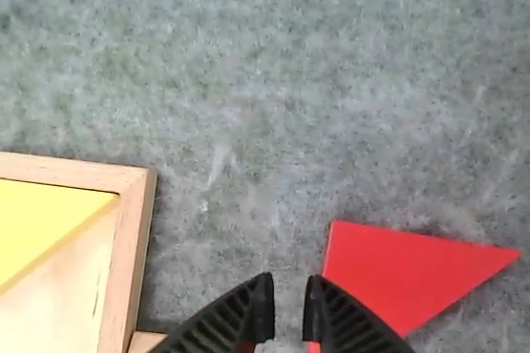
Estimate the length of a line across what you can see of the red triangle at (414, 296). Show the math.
True span ≈ 3.5 cm
Endpoints: (409, 332), (425, 235)
Span in pixels = √((425 − 409)² + (332 − 235)²) = 98 px
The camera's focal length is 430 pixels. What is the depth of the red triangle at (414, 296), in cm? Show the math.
Distance from the camera = focal length × true span ÷ span in pixels = 430 × 3.5 ÷ 98 = 15.4 cm
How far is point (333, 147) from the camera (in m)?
0.168
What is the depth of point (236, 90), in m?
0.173
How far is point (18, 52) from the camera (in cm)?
18.1
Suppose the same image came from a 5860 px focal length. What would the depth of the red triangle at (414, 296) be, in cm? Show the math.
Distance from the camera = focal length × true span ÷ span in pixels = 5860 × 3.5 ÷ 98 = 209.3 cm
